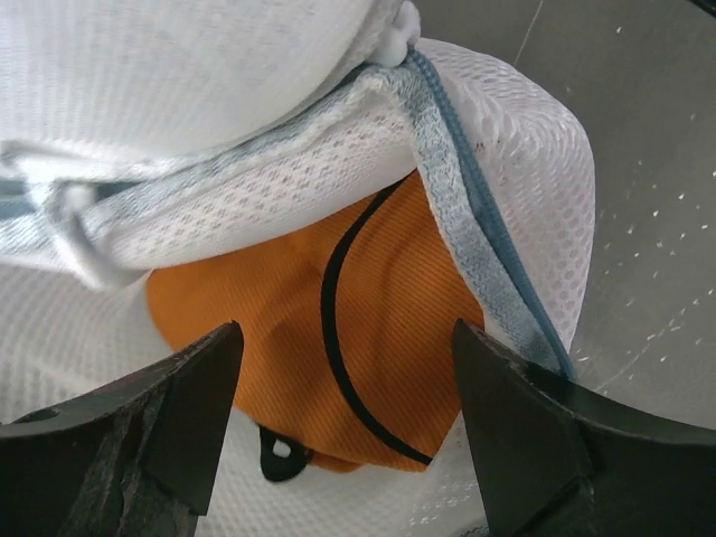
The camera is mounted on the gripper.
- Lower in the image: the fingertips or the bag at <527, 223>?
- the fingertips
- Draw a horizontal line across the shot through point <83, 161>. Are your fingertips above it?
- no
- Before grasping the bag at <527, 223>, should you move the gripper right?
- yes
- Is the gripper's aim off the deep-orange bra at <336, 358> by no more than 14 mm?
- no
